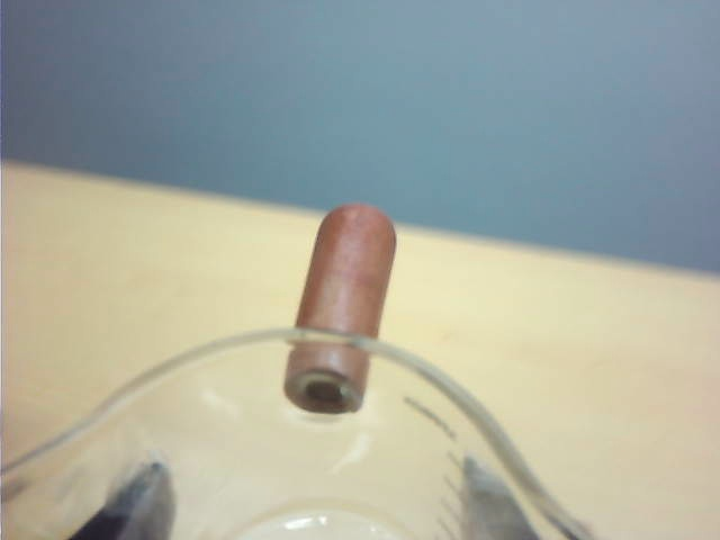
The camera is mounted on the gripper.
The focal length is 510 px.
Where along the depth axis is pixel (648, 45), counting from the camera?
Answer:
0.476 metres
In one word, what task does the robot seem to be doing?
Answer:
Pouring
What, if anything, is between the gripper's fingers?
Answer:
The gripper seems to be holding a clear, see-through container with a rounded rim and dark markings.
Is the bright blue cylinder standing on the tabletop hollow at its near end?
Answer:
The cylinder is reddish-brown, not bright blue, and its near end does have a dark hole in it.
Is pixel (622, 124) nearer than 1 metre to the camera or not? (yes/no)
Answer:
yes
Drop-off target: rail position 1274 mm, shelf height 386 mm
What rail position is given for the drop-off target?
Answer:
1274 mm
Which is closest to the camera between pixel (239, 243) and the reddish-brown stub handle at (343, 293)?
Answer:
the reddish-brown stub handle at (343, 293)
